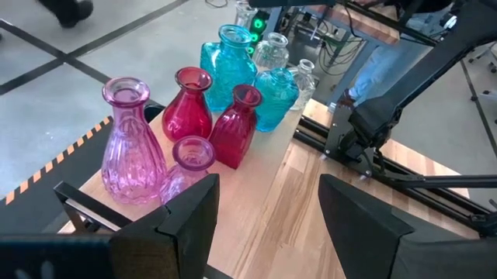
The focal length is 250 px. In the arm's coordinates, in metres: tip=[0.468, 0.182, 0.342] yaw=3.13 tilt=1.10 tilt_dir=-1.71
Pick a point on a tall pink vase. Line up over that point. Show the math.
Tall pink vase: pixel (133, 143)
Spot straight below the gripper: below the picture
Offset right in the picture ≈ -0.096 m
Offset up in the picture ≈ 0.095 m
Picture right, in the arm's axes = (cos(yaw), sin(yaw)) = (cos(3.13), sin(3.13)) = (-1.000, 0.012)
Picture up, in the arm's axes = (-sin(yaw), cos(yaw)) = (-0.012, -1.000)
Move = offset right × picture right + offset up × picture up = -0.096 × (-1.000, 0.012) + 0.095 × (-0.012, -1.000) = (0.095, -0.096) m
Goal = tip + move = (0.468, 0.182) + (0.095, -0.096) = (0.563, 0.086) m
Distance to move = √(0.095² + (-0.096)²) = 0.135 m
Lined up before moving (within 0.02 m)? 0.135 ≥ 0.02, so no
